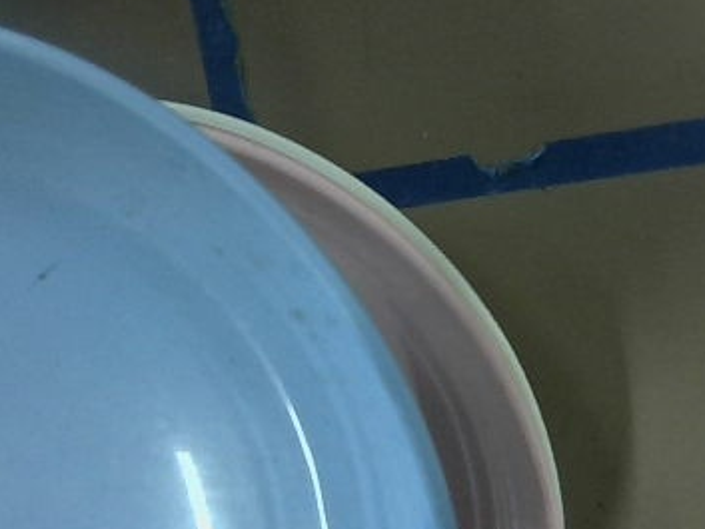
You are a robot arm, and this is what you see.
pixel column 324, row 164 z-depth	18.9 cm.
the pink plate at column 462, row 388 camera depth	20.3 cm.
pixel column 526, row 8 depth from viewpoint	20.0 cm.
pixel column 72, row 146 / the pink plate at column 462, row 388 distance	10.1 cm.
pixel column 72, row 146 z-depth	20.6 cm.
pixel column 630, row 222 depth value	20.5 cm.
dist pixel column 526, row 8 to pixel column 512, row 300	6.6 cm.
